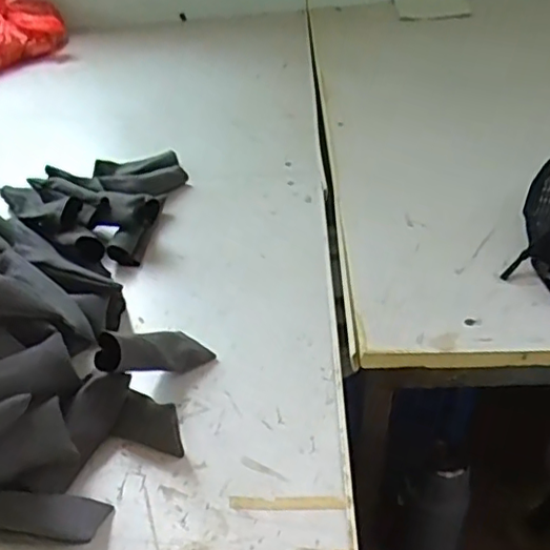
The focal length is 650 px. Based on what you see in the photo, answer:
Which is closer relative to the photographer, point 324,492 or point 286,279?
point 324,492

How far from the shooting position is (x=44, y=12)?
1.09 metres

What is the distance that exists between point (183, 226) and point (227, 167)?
11.2 centimetres

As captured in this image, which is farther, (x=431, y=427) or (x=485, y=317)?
(x=431, y=427)

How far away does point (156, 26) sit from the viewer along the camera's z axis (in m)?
1.23

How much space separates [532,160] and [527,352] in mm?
758

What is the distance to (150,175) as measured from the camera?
0.72 m

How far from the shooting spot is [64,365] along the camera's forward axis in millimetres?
460

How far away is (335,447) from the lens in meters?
0.46

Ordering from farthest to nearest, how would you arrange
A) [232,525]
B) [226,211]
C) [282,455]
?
[226,211] → [282,455] → [232,525]

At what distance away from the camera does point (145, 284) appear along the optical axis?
0.61m

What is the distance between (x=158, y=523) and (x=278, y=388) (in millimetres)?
142

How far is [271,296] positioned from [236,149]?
0.26 meters

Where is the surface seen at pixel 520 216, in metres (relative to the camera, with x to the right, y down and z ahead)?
(0.226, -0.053, 0.628)

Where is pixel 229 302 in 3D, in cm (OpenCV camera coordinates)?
(-4.1, 2.5, 58.4)

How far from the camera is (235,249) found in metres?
0.65

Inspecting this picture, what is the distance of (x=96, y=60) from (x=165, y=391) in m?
0.78

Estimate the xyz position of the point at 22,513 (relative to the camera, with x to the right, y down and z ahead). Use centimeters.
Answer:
(-16.3, 15.4, 39.5)

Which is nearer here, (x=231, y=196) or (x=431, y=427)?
(x=231, y=196)

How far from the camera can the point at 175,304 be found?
0.59 meters

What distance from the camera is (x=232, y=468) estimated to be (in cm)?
44.7

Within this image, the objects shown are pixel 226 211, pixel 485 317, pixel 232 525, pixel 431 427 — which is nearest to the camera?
pixel 232 525

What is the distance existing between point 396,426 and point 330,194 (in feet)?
1.02
